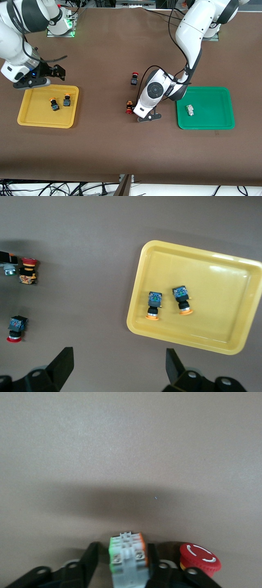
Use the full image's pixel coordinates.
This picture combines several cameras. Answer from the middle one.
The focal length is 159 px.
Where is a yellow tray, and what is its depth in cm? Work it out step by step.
Position in the image: (139, 281)
Edges: (186, 345), (206, 250)
Size in the image = √((206 - 186)² + (345 - 250)²) = 97 px
Physical size ≈ 26.2 cm
Distance = focal length × physical size / size in the image = 159 × 26.2 / 97 = 42.9 cm
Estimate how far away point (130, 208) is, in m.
0.434
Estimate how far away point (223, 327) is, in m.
0.454
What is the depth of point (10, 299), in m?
0.503
